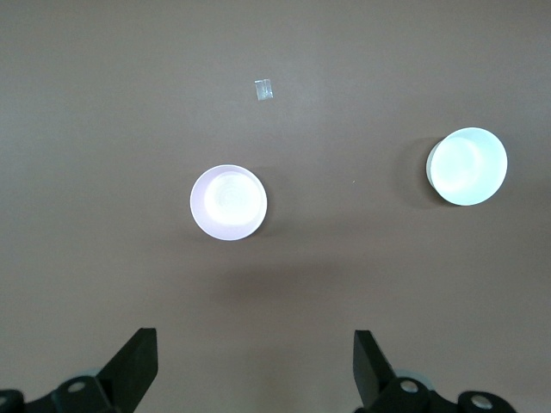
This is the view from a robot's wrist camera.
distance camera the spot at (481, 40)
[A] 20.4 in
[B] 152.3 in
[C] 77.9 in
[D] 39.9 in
A

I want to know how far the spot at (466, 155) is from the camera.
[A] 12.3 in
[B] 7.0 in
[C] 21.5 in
C

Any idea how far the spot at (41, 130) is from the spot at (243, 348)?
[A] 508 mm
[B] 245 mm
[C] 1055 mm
A

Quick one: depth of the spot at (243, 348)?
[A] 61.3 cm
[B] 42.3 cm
A

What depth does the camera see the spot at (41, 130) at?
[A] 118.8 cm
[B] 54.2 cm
B

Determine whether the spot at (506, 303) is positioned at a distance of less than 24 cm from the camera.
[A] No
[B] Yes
A

